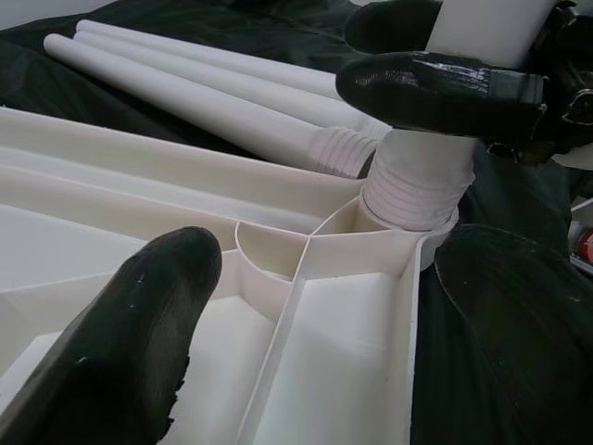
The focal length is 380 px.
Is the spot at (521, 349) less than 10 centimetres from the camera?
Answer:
yes
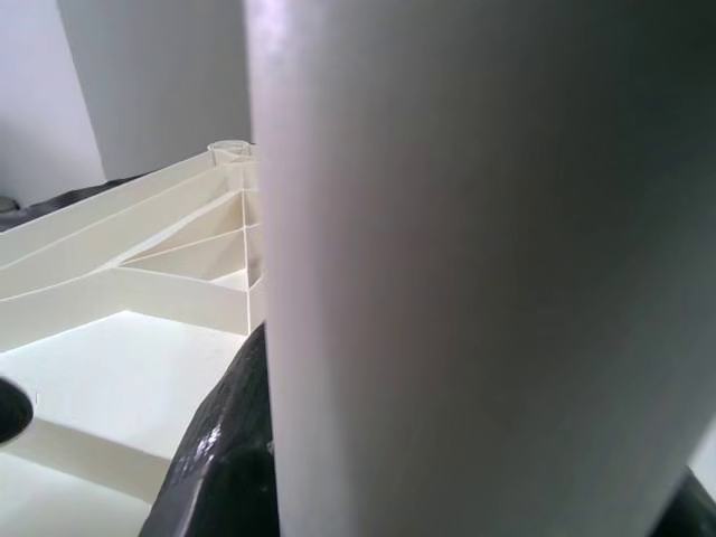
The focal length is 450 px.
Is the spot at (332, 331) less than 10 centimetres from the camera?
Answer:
yes
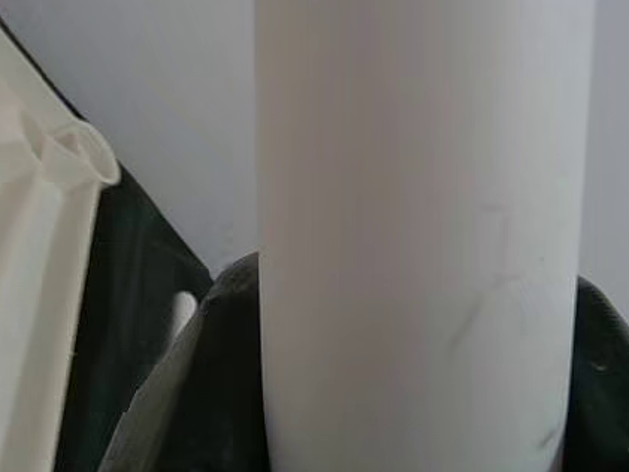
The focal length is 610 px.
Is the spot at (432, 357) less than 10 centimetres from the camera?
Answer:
yes
